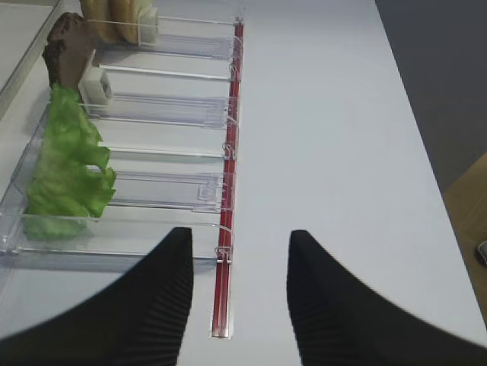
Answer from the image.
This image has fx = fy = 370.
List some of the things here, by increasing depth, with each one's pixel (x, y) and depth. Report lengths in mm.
- green lettuce leaf: [72, 177]; 269 mm
- bread bun: [96, 10]; 382 mm
- clear plastic tray: [168, 123]; 385 mm

